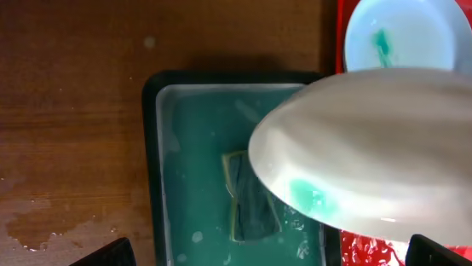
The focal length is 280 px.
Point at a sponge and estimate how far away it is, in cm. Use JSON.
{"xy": [250, 200], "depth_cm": 29.4}
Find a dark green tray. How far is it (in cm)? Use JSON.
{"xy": [157, 171], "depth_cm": 28.0}
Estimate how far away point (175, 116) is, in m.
0.287
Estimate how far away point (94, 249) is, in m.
0.278
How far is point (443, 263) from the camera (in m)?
0.076
